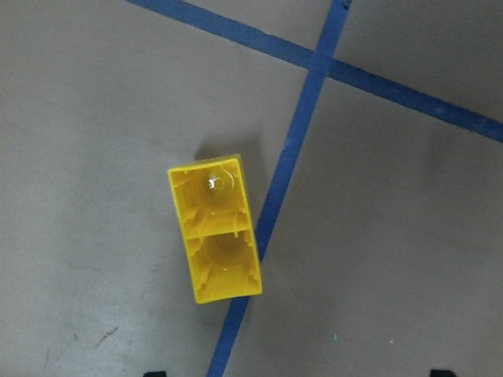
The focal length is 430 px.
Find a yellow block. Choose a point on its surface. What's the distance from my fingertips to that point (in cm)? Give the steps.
Where the fingertips would meet: at (300, 375), depth ≈ 16.0 cm
Yellow block: at (208, 188), depth ≈ 22.9 cm
Forward = object depth − fingertip depth = 22.9 − 16.0 = 6.9 cm
Right of the fingertips ≈ -4.4 cm
Down from the fingertips ≈ -7.6 cm
Distance = √(forward² + right² + down²) = √(6.9² + (-4.4)² + (-7.6)²) = 11.2 cm
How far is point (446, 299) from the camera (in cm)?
26.7
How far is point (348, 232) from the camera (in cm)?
25.4
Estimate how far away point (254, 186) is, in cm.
24.4
